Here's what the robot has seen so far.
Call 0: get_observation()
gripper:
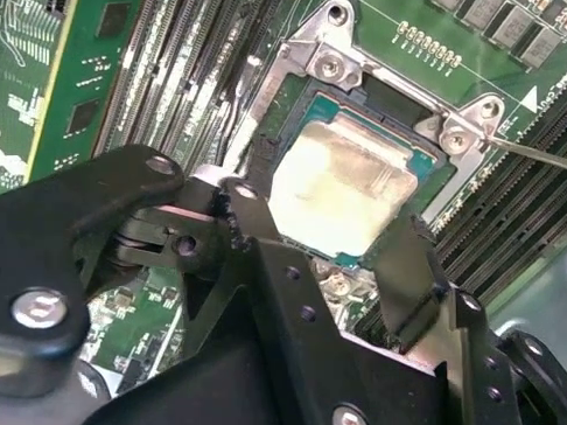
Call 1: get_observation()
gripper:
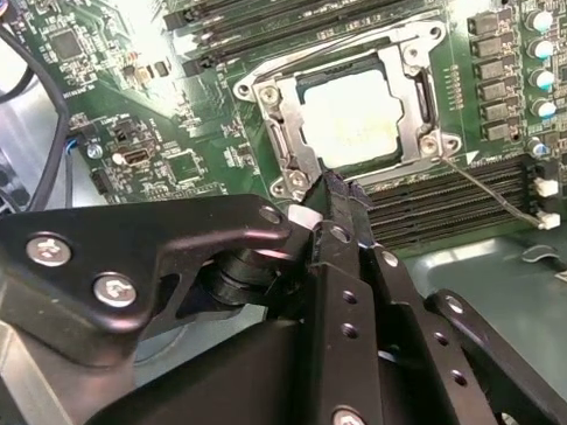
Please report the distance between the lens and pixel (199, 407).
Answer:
6.2cm
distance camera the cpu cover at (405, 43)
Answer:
21.1cm
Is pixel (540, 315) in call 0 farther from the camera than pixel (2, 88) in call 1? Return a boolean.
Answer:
false
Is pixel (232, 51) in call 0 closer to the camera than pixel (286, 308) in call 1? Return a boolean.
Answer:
false
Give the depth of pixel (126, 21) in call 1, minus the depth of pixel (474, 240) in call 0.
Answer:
5.2cm
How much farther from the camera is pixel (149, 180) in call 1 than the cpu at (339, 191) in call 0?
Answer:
10.4cm
